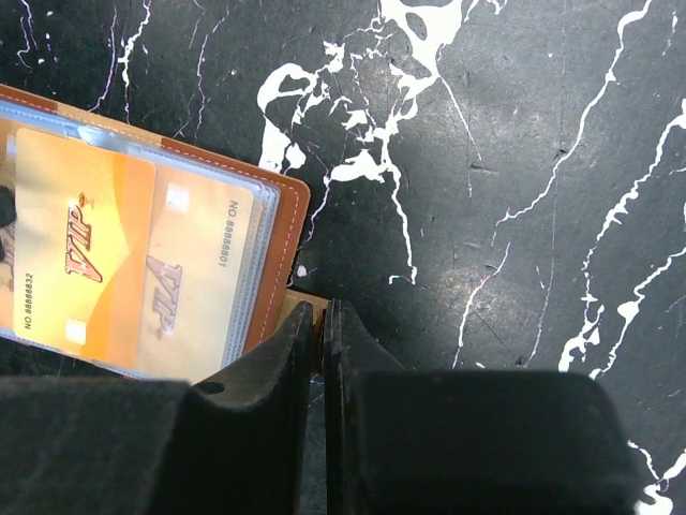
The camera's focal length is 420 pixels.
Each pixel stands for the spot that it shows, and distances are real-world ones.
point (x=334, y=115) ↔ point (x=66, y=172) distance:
0.099 metres
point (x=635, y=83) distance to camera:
0.135 metres
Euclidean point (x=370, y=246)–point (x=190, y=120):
0.081 metres
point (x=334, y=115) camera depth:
0.148 metres
